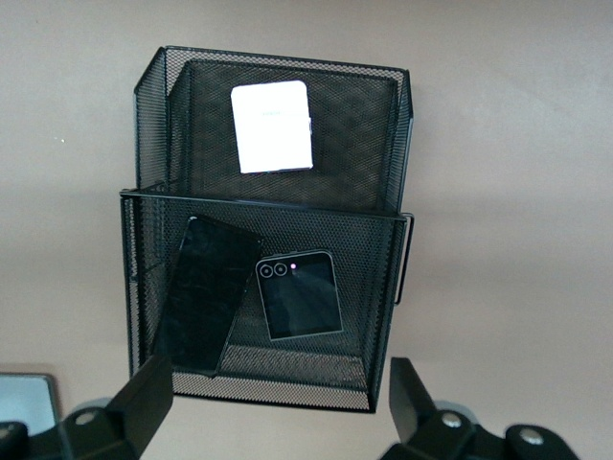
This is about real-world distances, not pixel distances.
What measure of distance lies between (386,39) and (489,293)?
34.4 cm

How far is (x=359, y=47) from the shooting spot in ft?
1.383

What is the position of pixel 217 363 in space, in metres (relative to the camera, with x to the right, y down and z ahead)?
(-0.091, 0.133, 0.371)

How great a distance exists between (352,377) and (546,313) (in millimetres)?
288

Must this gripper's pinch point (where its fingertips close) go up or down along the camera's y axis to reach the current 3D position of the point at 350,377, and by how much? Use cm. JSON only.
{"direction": "down", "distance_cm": 10.0}

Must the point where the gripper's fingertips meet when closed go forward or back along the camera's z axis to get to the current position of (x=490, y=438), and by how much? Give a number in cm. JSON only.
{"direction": "back", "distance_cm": 5.9}

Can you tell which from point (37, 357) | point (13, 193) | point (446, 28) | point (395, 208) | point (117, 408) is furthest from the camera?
point (37, 357)

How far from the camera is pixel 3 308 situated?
0.513 metres

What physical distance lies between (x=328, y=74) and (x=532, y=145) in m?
0.258

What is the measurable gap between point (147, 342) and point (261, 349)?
128mm

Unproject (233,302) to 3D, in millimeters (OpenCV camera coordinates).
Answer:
(-72, 67, 351)

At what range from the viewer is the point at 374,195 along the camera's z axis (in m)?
0.459

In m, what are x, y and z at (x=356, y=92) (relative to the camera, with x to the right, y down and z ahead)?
(0.056, -0.162, 0.430)

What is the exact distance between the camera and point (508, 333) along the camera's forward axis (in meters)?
0.501

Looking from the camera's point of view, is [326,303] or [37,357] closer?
[326,303]

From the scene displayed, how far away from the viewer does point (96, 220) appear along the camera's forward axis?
479 mm

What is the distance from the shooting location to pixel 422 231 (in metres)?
0.470

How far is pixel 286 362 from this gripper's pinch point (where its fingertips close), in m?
0.268

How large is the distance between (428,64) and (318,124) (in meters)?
0.143

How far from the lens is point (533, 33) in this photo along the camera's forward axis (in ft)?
1.352

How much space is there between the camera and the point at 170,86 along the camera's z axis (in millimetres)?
381

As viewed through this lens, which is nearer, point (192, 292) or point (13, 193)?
point (192, 292)

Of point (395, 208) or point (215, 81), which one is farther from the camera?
point (215, 81)

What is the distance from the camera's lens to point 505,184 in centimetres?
45.3

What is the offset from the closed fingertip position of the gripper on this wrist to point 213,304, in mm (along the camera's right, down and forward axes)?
(-80, 9, 189)

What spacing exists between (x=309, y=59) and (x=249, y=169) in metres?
0.126

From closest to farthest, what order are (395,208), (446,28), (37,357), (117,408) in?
1. (117,408)
2. (395,208)
3. (446,28)
4. (37,357)
